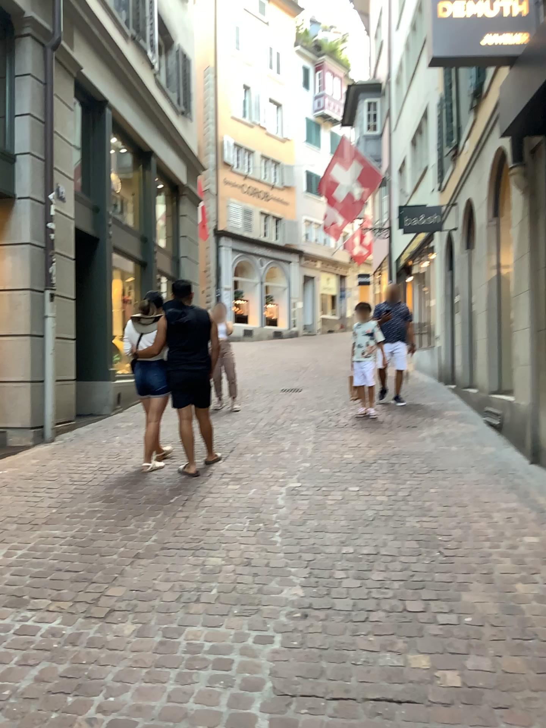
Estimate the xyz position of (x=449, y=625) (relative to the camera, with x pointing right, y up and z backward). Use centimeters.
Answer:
(73, -111, -250)

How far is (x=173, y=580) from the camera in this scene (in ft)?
9.78

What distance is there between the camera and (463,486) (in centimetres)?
441

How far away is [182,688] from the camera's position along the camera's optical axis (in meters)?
2.13

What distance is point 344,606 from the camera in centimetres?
269

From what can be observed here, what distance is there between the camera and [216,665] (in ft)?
7.43

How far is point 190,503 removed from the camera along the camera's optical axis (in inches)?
166

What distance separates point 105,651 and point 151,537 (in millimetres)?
1193

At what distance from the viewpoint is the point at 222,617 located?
261 centimetres

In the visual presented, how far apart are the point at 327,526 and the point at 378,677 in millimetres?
1522

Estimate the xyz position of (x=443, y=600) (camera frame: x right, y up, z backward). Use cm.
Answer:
(77, -110, -272)

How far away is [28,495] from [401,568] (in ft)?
9.08

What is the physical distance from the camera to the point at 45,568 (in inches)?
124

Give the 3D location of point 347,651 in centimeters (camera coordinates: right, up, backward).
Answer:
(29, -114, -234)

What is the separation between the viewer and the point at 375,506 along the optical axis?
404 centimetres
